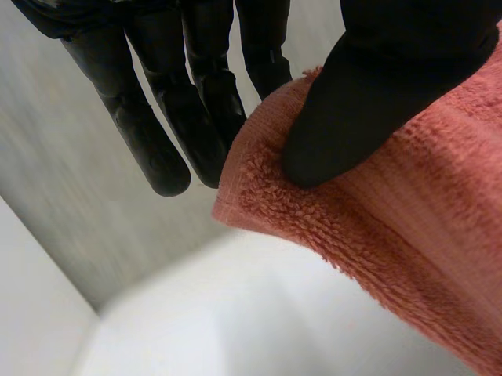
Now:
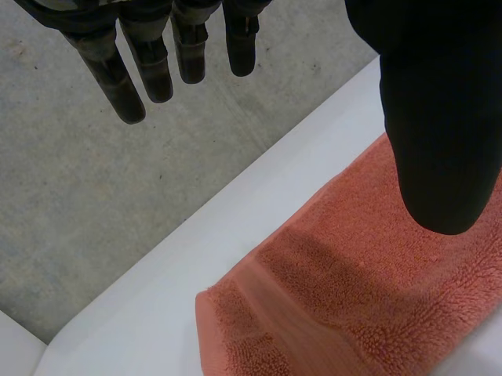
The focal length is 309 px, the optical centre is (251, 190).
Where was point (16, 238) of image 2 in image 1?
[90, 218]
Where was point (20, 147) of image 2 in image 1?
[108, 138]
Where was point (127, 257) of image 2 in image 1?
[180, 254]
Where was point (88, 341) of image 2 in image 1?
[140, 332]
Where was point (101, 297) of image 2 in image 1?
[152, 286]
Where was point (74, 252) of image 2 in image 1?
[135, 240]
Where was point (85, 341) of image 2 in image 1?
[138, 331]
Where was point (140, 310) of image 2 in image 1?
[193, 322]
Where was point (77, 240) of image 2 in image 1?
[140, 230]
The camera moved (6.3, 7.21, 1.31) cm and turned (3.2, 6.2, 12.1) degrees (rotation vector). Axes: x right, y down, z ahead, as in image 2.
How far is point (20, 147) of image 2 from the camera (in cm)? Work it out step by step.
In image 1: (108, 138)
Lens distortion: small
Without the rotation = (108, 138) rotated by (-3.2, -6.2, -12.1) degrees = (60, 189)
Parallax in y = 189 − 147 = 42 px
Pixels from centre = 189 − 190 = -1 px
Depth = (focal length × move down − pixels from centre × move ahead) / parallax = (309 × 7.21 − (-1) × 1.31) / 42 = (2227.89 − (-1.31)) / 42 = 2229.2 / 42 = 53.1 cm
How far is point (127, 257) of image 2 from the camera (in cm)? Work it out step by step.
In image 1: (180, 254)
Lens distortion: small
Without the rotation = (180, 254) rotated by (-3.2, -6.2, -12.1) degrees = (160, 292)
Parallax in y = 292 − 257 = 35 px
Pixels from centre = 292 − 190 = 102 px
Depth = (focal length × move down − pixels from centre × move ahead) / parallax = (309 × 7.21 − 102 × 1.31) / 35 = (2227.89 − 133.62) / 35 = 2094.27 / 35 = 59.8 cm
